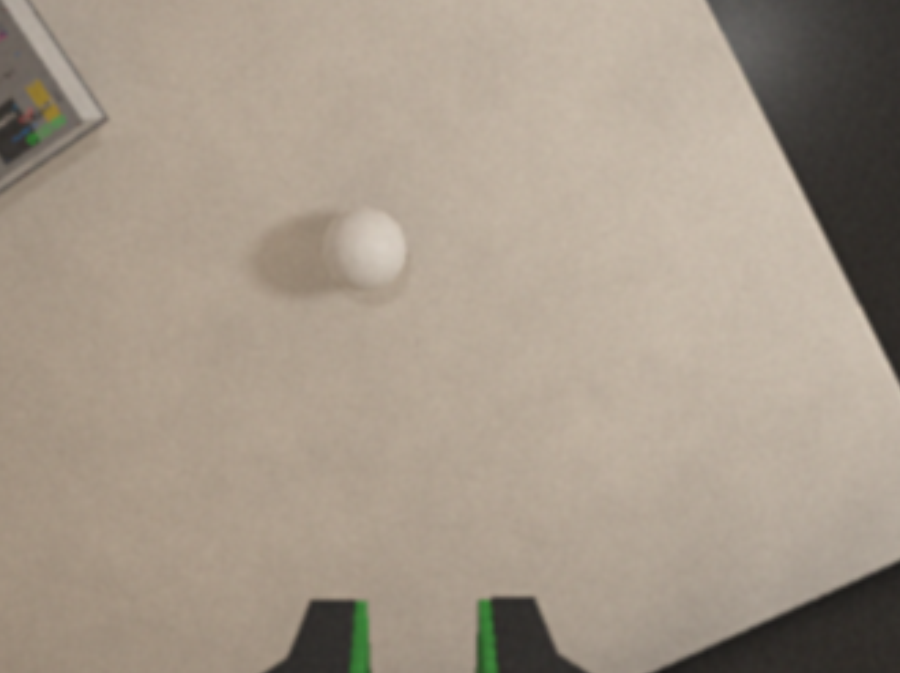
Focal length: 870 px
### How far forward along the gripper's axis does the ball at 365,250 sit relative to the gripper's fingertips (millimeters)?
282 millimeters.

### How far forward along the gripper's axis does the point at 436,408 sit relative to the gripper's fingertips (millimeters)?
298 millimeters.

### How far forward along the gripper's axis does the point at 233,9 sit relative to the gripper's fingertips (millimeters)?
348 millimeters.

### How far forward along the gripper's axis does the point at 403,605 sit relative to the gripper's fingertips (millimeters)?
274 millimeters.

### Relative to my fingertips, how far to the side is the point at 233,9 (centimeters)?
Left 8.6 centimeters.

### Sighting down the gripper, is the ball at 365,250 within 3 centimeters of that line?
No.

